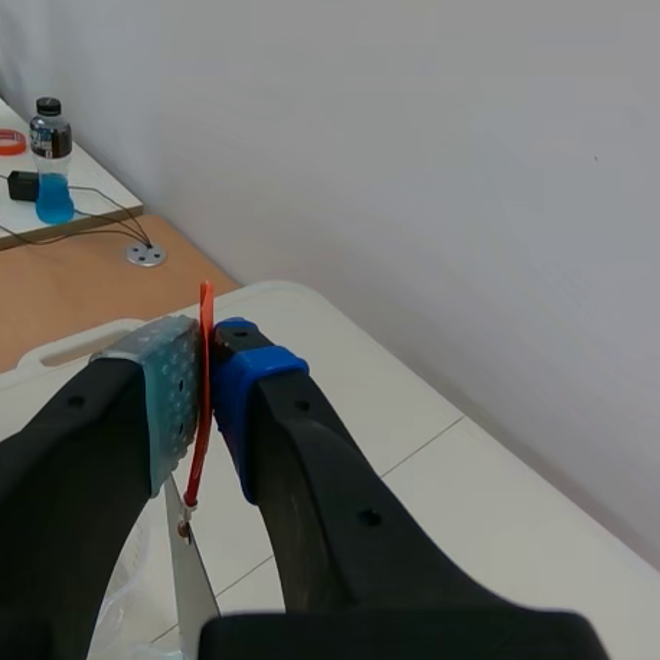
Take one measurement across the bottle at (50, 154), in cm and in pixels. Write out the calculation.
Real size ≈ 22.5 cm
Edge pixels: (50, 98), (52, 223)
Size in the image = √((52 − 50)² + (223 − 98)²) = 125 px
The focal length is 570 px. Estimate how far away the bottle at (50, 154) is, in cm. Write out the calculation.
Depth = focal length × real size / size in the image = 570 × 22.5 / 125 = 102.6 cm
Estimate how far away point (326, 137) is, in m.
0.77
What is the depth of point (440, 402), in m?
0.58
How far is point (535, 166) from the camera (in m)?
0.58
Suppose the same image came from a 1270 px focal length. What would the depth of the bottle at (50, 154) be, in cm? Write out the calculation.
Depth = focal length × real size / size in the image = 1270 × 22.5 / 125 = 228.6 cm
